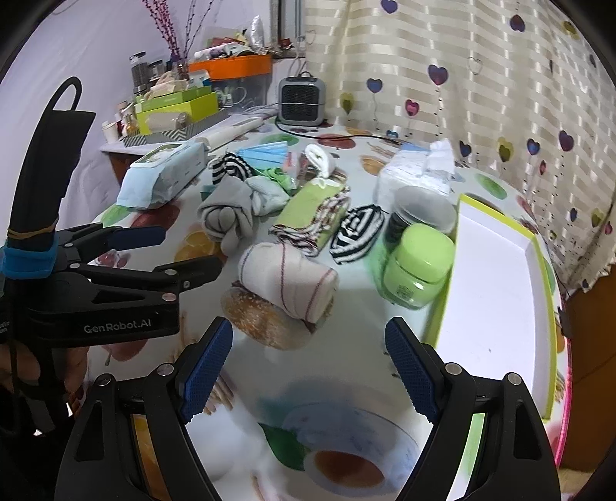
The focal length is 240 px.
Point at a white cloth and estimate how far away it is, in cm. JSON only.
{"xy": [277, 272], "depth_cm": 17.2}
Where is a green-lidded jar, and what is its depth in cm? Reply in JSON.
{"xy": [420, 263], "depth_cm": 16.2}
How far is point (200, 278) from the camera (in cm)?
13.5
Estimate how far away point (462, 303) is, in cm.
19.7
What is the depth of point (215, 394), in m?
0.145
